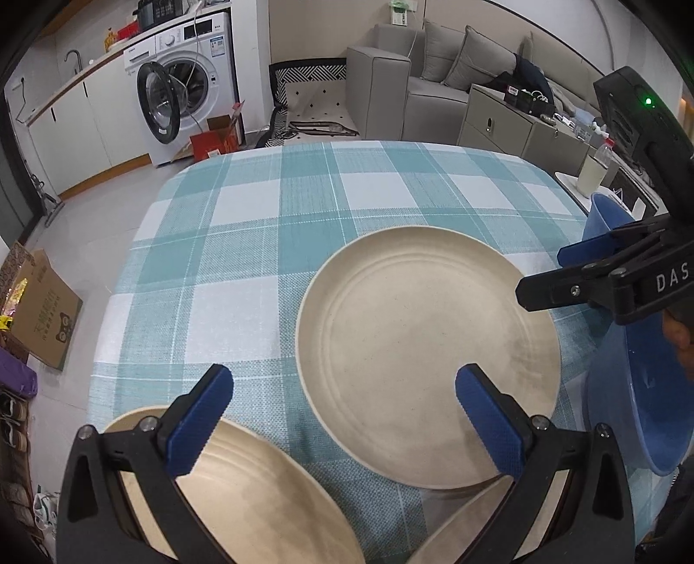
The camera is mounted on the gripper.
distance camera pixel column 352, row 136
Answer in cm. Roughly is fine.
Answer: 136 centimeters.
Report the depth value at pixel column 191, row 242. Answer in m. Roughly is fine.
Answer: 0.24 meters.
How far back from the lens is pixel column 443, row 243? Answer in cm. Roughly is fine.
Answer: 22 centimeters.
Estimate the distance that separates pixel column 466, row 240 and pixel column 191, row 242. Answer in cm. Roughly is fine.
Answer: 26 centimeters.
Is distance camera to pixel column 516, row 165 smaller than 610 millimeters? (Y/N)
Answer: Y.
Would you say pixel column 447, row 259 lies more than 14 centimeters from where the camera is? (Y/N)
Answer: Y.
